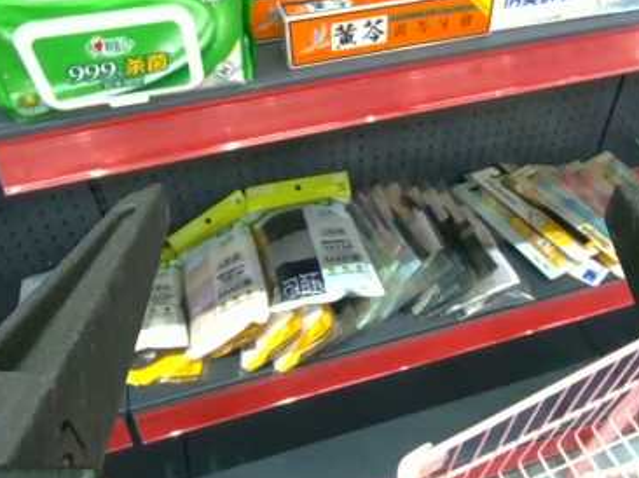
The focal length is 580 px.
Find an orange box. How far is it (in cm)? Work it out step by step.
Position in the image: (339, 27)
Endpoints: (285, 36), (491, 3)
Size in the image = √((491 − 285)² + (36 − 3)²) = 209 px
True size ≈ 17.9 cm
Distance from the camera = focal length × true size ÷ size in the image = 580 × 17.9 ÷ 209 = 49.7 cm
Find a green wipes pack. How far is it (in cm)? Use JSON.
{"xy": [107, 27], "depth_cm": 37.7}
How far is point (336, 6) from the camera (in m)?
0.456
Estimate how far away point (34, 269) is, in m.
0.847
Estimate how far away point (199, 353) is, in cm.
71.8
